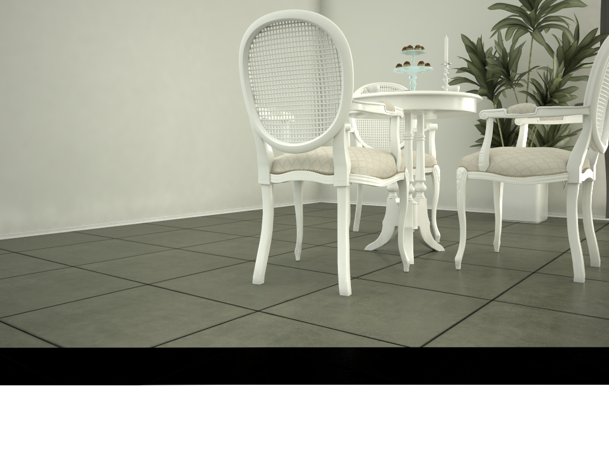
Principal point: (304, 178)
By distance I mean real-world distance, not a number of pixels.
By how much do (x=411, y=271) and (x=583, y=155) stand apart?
2.87 ft

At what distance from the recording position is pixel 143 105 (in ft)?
13.7

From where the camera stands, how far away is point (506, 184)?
4251 millimetres

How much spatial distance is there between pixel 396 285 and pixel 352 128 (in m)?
1.72

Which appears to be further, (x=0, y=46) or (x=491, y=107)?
(x=491, y=107)

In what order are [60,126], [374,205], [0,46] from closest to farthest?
[0,46], [60,126], [374,205]

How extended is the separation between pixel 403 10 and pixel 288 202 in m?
2.33

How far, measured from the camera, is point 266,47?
2011 millimetres

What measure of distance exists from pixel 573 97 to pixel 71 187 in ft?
12.3

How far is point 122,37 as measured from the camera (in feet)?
13.2

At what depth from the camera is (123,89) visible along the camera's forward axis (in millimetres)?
4040

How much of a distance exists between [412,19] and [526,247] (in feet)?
10.1

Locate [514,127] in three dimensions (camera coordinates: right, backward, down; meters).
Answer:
(1.79, -4.47, -0.44)

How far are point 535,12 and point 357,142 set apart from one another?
1.64 metres

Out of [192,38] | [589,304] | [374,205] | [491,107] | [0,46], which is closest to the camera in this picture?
[589,304]

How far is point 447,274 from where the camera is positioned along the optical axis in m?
2.33

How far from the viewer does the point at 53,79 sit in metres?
3.61

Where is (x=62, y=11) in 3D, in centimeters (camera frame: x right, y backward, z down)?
(-168, -365, -116)

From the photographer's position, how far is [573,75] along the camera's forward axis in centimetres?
446

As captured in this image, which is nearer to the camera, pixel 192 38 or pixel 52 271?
pixel 52 271

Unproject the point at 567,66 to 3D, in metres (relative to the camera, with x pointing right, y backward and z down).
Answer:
(2.05, -4.10, -0.88)

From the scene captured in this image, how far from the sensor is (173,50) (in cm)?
441
